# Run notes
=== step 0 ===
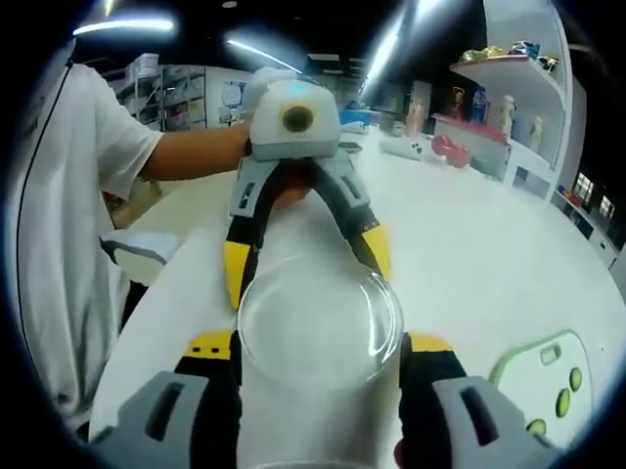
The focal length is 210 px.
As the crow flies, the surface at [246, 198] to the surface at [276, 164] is 4.0 centimetres.
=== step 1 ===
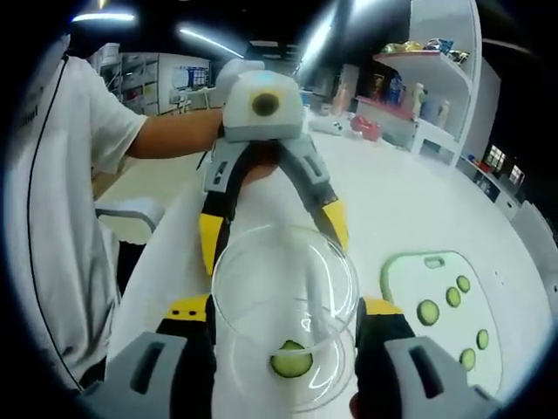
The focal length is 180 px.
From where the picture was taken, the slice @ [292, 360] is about 10.3 centimetres away.
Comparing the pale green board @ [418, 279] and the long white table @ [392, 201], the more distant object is the long white table.
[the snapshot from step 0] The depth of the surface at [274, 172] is 16.6 centimetres.
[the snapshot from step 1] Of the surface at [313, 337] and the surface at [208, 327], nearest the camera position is the surface at [208, 327].
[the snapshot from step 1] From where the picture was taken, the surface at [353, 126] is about 60.6 centimetres away.
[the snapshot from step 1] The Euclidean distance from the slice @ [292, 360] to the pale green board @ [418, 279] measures 16.7 centimetres.
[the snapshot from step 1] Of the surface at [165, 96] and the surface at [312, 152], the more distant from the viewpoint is the surface at [165, 96].
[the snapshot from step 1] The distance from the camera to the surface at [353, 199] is 29.0 centimetres.
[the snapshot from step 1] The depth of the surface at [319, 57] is 445.5 centimetres.
